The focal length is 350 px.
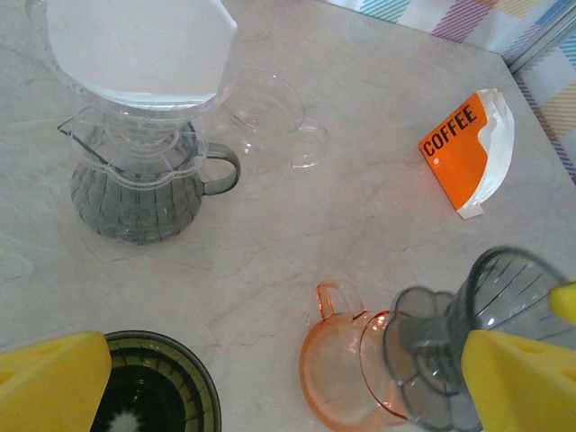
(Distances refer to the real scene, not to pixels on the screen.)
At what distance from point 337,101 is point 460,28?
417 mm

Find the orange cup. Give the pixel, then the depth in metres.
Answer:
(346, 382), 0.324 metres

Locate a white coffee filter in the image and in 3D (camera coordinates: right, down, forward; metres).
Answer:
(136,46), at (-0.076, -0.088, 0.181)

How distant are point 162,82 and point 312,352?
0.258 metres

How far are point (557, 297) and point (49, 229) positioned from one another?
1.211ft

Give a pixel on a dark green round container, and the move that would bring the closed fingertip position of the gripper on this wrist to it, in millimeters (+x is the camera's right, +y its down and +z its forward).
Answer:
[154,396], offset (-83, 80, 131)

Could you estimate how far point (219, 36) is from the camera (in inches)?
7.94

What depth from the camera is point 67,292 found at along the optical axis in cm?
27.7

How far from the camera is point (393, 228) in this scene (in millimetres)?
433

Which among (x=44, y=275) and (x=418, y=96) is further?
(x=418, y=96)

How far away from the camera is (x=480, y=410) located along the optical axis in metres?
0.087

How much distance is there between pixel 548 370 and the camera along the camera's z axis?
0.068m

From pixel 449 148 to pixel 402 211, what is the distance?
116 mm

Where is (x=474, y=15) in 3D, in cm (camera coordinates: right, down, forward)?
(38.2, -40.1, 69.5)

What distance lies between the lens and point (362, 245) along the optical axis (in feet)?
1.327

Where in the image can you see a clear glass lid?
[271,112]

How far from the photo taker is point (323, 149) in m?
0.451

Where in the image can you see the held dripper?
(448,326)

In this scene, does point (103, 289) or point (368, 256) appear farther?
point (368, 256)

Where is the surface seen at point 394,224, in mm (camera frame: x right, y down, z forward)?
(138, 9, 437)

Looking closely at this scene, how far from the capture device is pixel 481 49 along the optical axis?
2.526ft

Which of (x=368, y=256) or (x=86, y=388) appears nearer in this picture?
(x=86, y=388)

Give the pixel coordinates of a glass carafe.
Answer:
[139,189]
